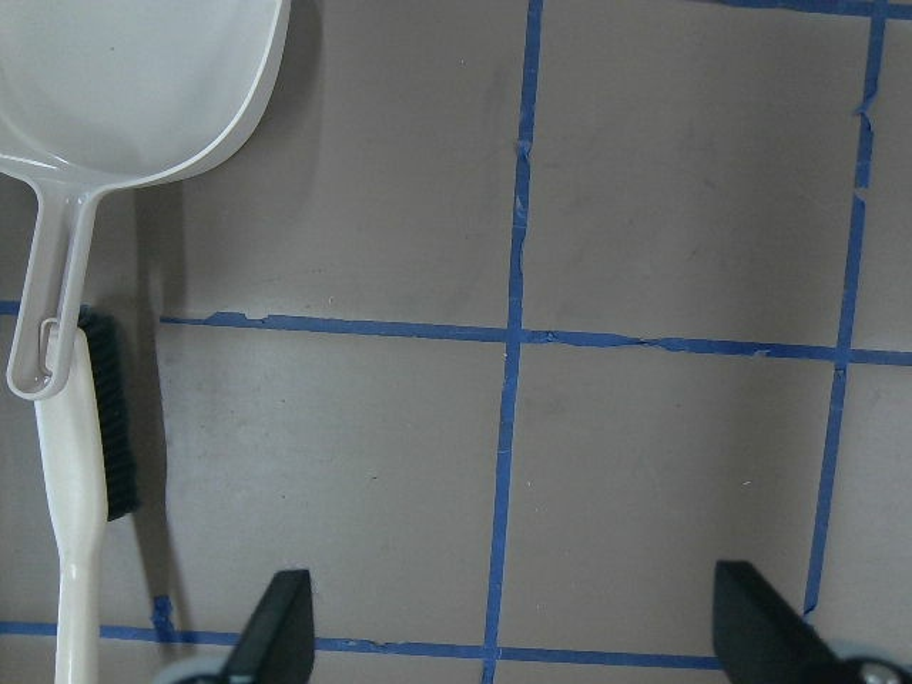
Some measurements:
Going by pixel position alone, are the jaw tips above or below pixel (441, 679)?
above
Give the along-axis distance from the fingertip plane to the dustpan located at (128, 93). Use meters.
0.31
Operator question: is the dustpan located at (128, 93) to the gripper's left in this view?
yes
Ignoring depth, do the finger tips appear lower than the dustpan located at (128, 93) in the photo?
yes
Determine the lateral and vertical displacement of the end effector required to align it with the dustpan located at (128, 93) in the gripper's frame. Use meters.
0.24 left, 0.19 up
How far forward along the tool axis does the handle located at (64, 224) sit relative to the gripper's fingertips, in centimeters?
24
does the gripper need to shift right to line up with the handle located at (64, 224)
no
